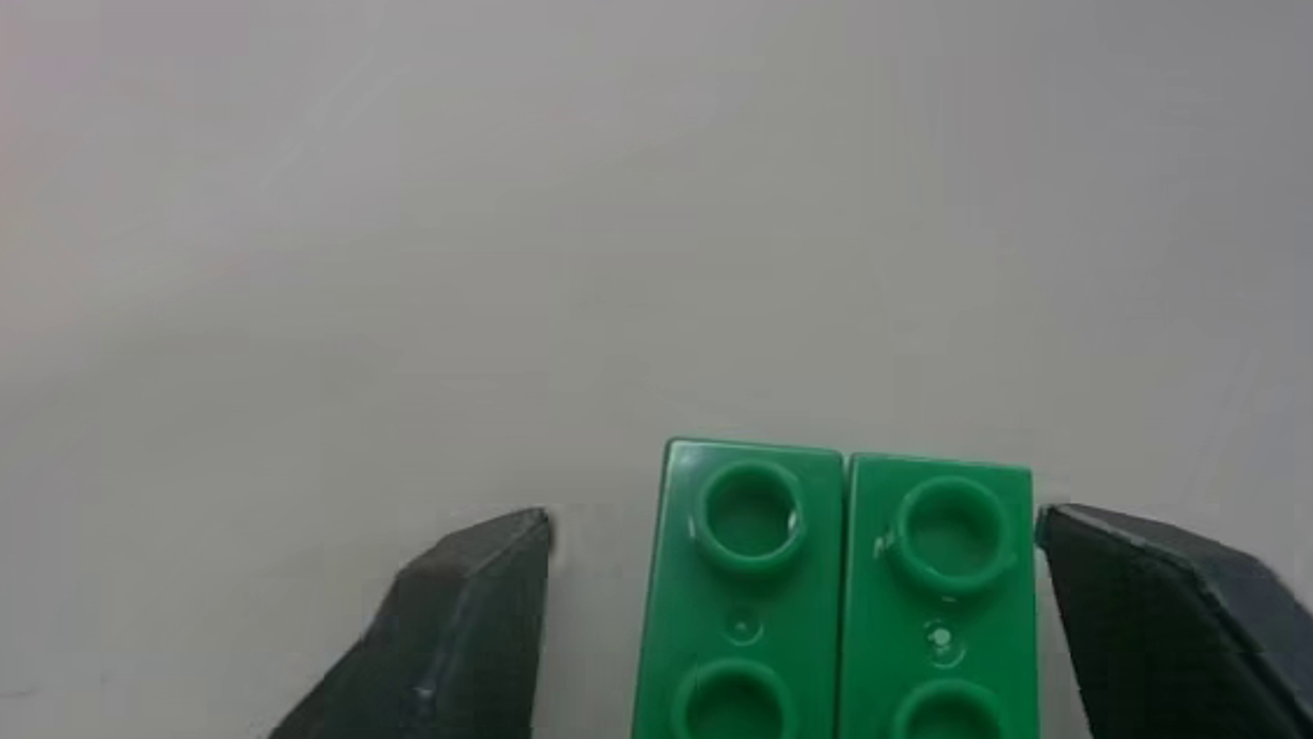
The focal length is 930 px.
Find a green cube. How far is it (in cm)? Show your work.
Location: (735, 693)
Endpoints: (646, 629), (837, 646)
Apparent size = sqrt((837 - 646)^2 + (646 - 629)^2) = 192 px
Physical size ≈ 1.8 cm
Depth = focal length * physical size / apparent size = 930 * 1.8 / 192 = 8.7 cm
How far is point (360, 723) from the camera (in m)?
0.063
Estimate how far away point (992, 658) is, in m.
0.082
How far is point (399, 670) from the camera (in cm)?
6.6
